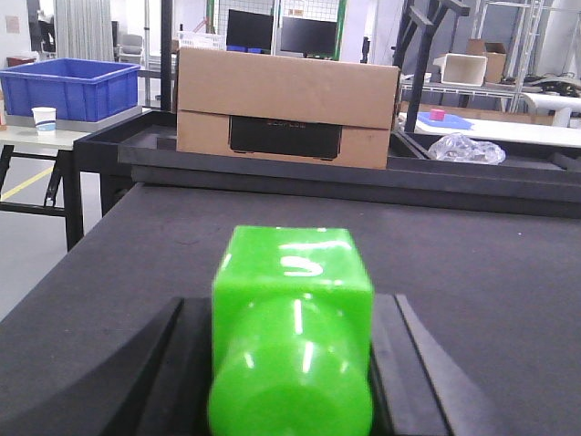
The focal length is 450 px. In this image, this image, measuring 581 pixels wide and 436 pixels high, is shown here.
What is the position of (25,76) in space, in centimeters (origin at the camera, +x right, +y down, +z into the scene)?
(-83.0, -44.6, 138.8)

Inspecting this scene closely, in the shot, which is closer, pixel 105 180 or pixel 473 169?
pixel 473 169

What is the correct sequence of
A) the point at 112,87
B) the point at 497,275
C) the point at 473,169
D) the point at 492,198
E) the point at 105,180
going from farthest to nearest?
the point at 112,87 > the point at 105,180 > the point at 473,169 > the point at 492,198 > the point at 497,275

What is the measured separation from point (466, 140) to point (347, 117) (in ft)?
3.253

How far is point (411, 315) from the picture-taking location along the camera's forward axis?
107mm

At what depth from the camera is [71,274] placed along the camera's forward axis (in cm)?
62.3

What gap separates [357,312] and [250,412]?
0.086 ft

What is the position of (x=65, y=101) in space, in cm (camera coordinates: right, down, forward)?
(-72.4, -37.4, 142.6)

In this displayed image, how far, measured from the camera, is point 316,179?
96.0cm

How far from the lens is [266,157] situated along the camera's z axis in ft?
3.156

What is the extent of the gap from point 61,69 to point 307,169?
4.153 feet

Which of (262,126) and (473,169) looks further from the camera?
(473,169)

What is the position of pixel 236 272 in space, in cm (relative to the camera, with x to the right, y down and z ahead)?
(-1.1, 1.1, 9.3)

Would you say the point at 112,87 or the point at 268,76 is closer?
the point at 268,76

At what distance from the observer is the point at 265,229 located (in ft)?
0.376

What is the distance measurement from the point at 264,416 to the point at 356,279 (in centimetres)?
3.0

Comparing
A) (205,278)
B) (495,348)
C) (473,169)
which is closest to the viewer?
(495,348)

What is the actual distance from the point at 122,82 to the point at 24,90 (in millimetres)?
322

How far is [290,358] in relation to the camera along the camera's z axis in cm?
7.7

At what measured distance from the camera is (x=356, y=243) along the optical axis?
79.0cm

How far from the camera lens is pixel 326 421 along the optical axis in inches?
2.98

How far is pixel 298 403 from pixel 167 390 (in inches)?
0.95

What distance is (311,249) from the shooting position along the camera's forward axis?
103mm
